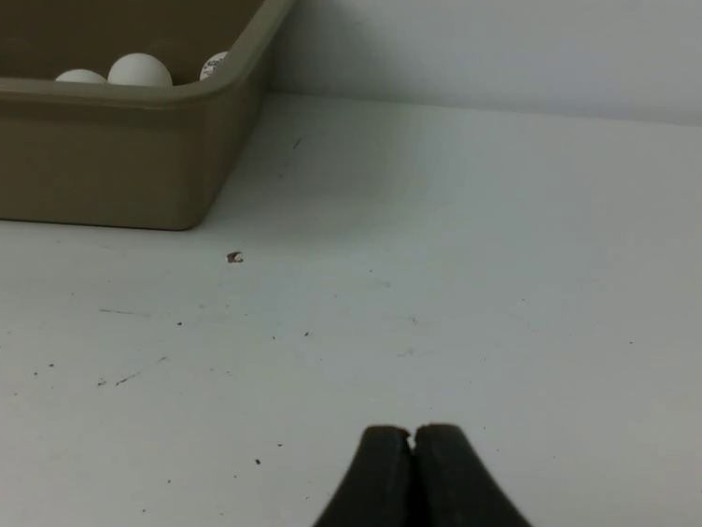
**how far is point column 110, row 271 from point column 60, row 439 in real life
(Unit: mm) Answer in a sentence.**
Measured point to point, point column 60, row 439 and point column 110, row 271 are 114 mm apart.

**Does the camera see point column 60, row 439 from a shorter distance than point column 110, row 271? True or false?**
True

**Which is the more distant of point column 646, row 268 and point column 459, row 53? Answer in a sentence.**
Checking point column 646, row 268 against point column 459, row 53, the farther from the camera turns out to be point column 459, row 53.

